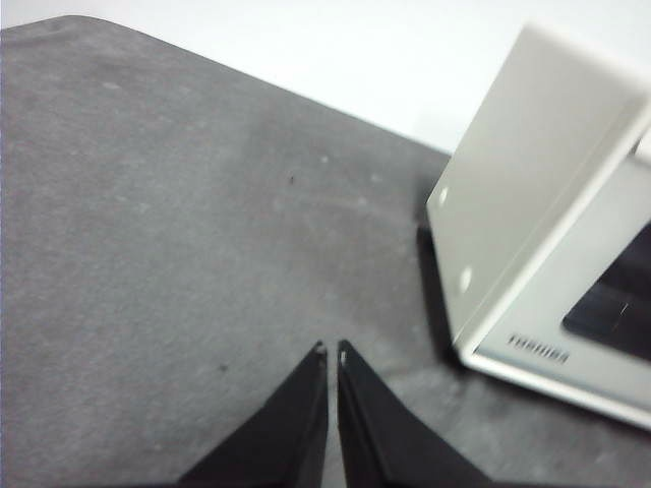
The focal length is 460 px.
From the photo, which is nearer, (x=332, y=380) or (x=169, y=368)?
(x=332, y=380)

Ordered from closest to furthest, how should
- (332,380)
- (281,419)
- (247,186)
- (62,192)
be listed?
(281,419) < (332,380) < (62,192) < (247,186)

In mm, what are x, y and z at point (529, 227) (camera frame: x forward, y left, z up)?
(256, -108, 10)

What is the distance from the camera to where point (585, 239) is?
0.780 feet

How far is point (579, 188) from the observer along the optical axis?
0.743ft

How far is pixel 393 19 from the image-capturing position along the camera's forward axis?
61.1 cm

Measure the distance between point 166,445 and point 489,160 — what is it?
0.275m

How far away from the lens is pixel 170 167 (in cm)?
39.9

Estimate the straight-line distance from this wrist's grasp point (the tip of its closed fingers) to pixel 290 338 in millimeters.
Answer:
171

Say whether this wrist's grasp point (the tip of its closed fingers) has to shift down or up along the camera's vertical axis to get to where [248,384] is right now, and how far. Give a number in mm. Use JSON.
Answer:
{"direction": "down", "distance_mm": 47}

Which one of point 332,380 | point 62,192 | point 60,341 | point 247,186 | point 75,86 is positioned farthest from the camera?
point 75,86

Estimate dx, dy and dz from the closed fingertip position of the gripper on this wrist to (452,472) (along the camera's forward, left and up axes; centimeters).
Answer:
(-5.6, -1.6, -0.3)

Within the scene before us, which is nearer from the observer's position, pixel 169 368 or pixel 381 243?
pixel 169 368

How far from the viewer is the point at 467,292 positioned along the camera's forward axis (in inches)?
11.88

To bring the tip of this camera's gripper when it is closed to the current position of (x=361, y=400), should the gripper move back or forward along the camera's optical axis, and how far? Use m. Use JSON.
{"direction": "back", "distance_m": 0.036}

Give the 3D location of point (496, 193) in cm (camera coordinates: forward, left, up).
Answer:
(30.9, -10.9, 3.4)

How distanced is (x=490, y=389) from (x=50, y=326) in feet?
0.888

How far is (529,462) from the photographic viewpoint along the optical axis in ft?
0.914

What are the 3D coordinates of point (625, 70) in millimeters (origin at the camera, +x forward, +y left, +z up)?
(224, -141, 84)

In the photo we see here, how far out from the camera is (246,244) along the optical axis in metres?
0.350

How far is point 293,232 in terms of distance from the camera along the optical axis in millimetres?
386

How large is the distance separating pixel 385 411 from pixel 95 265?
25.0cm

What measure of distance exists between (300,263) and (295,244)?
2.5 cm

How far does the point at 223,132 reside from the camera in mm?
491

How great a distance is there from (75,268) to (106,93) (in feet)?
0.878

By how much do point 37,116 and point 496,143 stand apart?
1.220ft

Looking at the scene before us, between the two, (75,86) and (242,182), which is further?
(75,86)
